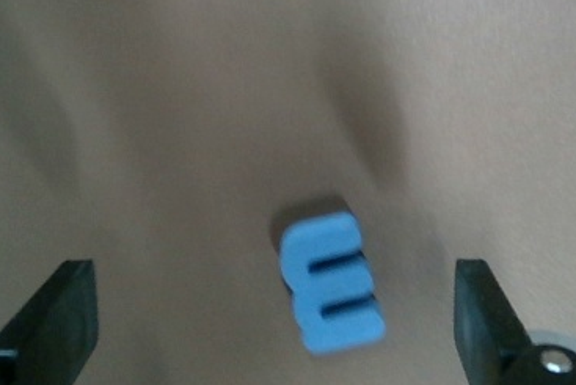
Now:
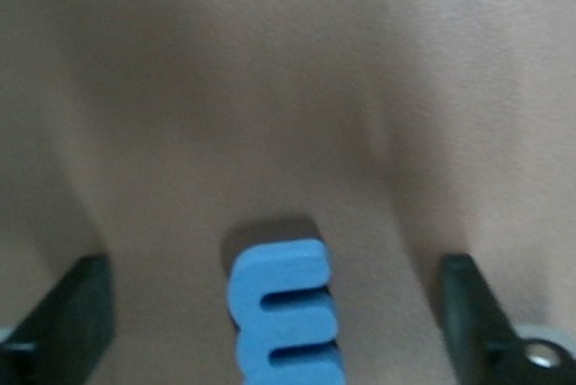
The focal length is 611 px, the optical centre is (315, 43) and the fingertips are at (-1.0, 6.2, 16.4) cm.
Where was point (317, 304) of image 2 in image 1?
[355, 266]
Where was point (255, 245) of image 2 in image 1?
[297, 223]
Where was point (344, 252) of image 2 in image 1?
[371, 221]
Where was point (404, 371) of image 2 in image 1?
[432, 312]
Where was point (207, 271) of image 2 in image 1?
[261, 248]
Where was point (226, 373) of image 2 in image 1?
[285, 328]
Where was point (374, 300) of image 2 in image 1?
[400, 258]
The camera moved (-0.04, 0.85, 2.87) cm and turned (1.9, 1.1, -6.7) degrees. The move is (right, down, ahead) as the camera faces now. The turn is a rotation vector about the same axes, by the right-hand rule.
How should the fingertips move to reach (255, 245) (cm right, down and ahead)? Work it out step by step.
Same point in image 1: (297, 223)
Lens distortion: small
Without the rotation = (297, 223) rotated by (-1.9, -1.1, 6.7) degrees = (263, 241)
Parallax in x = 263 - 255 = 8 px, too small to triangulate
Depth ~ 14.5 cm
Right of the camera = (x - centre x) * depth / focal length = (255 - 315) * 14.5 / 611 = -1.4 cm
Down from the camera = (y - centre y) * depth / focal length = (245 - 43) * 14.5 / 611 = 4.8 cm
Offset = (right, down, depth) - fingertips = (-1.4, 4.8, 14.5) - (-1.0, 6.2, 16.4) = (-0.4, -1.4, -1.9) cm
Would closing now pinch that exact spot? maybe
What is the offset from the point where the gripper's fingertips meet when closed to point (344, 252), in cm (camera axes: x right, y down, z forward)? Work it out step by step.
Same point in image 1: (371, 221)
Lens distortion: small
Without the rotation = (371, 221) rotated by (-1.9, -1.1, 6.7) degrees = (337, 248)
Parallax in x = 337 - 344 = -7 px, too small to triangulate
Depth ~ 14.5 cm
Right of the camera = (x - centre x) * depth / focal length = (344 - 315) * 14.5 / 611 = 0.7 cm
Down from the camera = (y - centre y) * depth / focal length = (252 - 43) * 14.5 / 611 = 5.0 cm
Offset = (right, down, depth) - fingertips = (0.7, 5.0, 14.5) - (-1.0, 6.2, 16.4) = (1.7, -1.2, -1.9) cm
Would closing now pinch that exact spot? maybe
